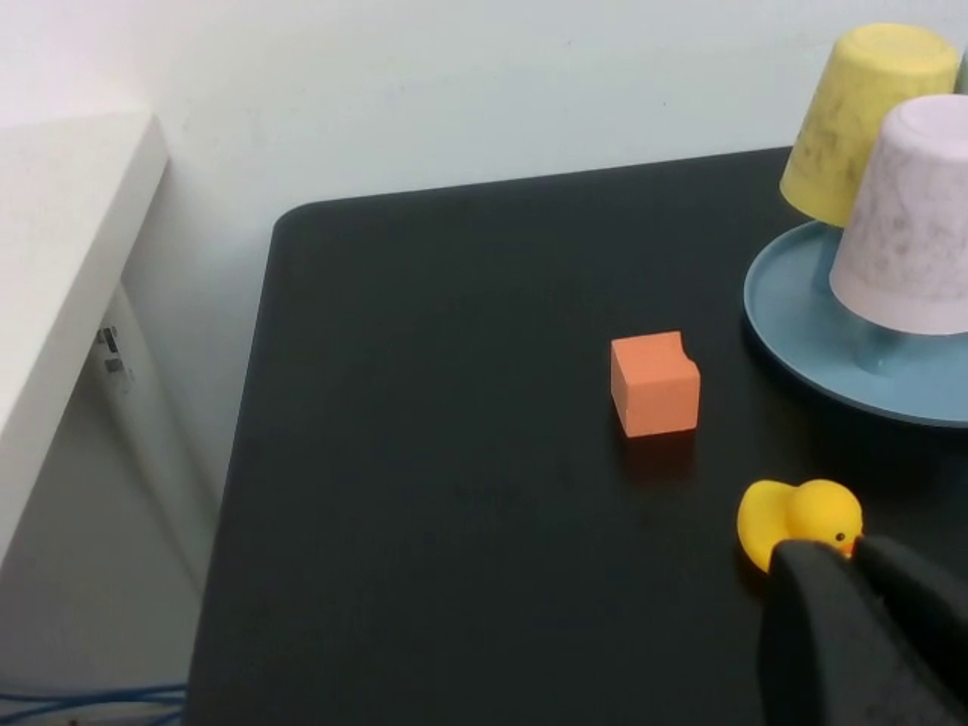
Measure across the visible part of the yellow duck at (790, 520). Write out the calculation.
True size ≈ 5.3 cm
Edge pixels: (739, 530), (859, 508)
Size in the image = √((859 − 739)² + (530 − 508)²) = 122 px
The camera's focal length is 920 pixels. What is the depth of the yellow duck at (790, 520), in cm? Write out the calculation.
Depth = focal length × true size ÷ size in the image = 920 × 5.3 ÷ 122 = 40.0 cm
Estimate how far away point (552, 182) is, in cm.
71.6
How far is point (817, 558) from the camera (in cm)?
10.6
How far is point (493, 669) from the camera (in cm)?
38.6
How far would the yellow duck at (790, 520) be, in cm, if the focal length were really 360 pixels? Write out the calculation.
Depth = focal length × true size ÷ size in the image = 360 × 5.3 ÷ 122 = 15.6 cm
